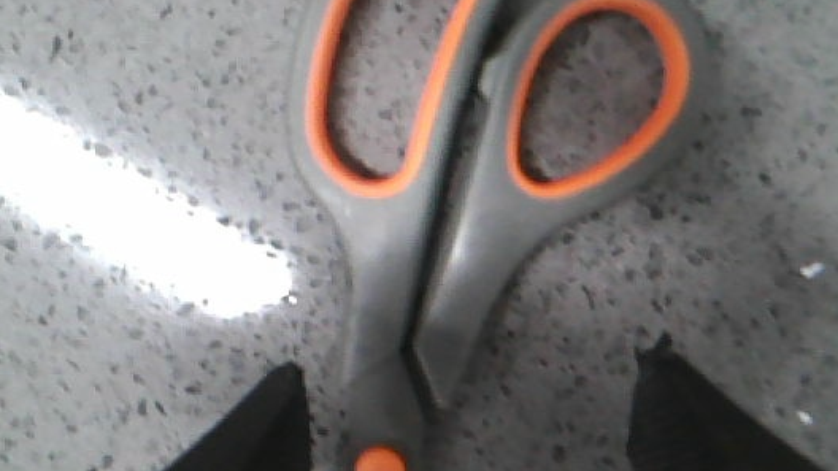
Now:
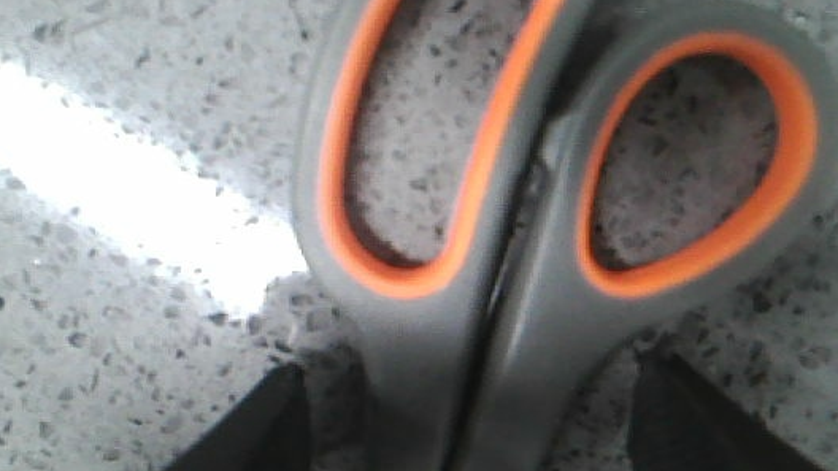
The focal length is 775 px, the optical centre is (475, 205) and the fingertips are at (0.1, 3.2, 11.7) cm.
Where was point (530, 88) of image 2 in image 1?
[471, 32]
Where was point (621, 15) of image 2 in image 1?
out of view
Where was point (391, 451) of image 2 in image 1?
[362, 322]
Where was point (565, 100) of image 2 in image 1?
[498, 44]
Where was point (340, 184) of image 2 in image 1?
[323, 110]
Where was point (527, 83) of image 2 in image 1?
[468, 28]
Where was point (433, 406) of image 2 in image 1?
[395, 289]
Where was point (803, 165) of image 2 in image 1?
[681, 96]
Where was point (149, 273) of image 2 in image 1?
[170, 183]
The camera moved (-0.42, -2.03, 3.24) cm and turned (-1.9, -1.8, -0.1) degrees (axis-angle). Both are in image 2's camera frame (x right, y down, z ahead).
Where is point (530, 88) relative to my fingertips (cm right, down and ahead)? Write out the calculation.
In image 1: (471, 32)
Lens distortion: small
With the camera's turn undone = (471, 32) rotated by (1.9, 1.8, 0.1) degrees = (496, 5)
Parallax in y = 5 - 88 = -83 px
Pixels from centre = 5 - 205 = -200 px
Depth = (focal length * move down - pixels from centre * move ahead) / parallax = (775 * (-2.03) - (-200) * 3.24) / (-83) = (-1573.25 - (-648)) / (-83) = -925.25 / (-83) = 11.1 cm
Right of the camera = (x - centre x) * depth / focal length = (530 - 475) * 11.1 / 775 = 0.8 cm
Down from the camera = (y - centre y) * depth / focal length = (88 - 205) * 11.1 / 775 = -1.7 cm
Offset = (right, down, depth) - fingertips = (0.8, -1.7, 11.1) - (0.1, 3.2, 11.7) = (0.7, -4.9, -0.6) cm
Between the fingers? no
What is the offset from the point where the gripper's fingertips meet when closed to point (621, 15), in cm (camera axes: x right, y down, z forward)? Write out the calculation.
In image 1: out of view, so can't triangulate
Estimated depth ~ 12.4 cm
Right of the camera = (x - centre x) * depth / focal length = (621 - 475) * 12.4 / 775 = 2.3 cm
Down from the camera = (y - centre y) * depth / focal length = (15 - 205) * 12.4 / 775 = -3.0 cm
Offset = (right, down, depth) - fingertips = (2.3, -3.0, 12.4) - (0.1, 3.2, 11.7) = (2.2, -6.2, 0.7) cm
Between the fingers? no
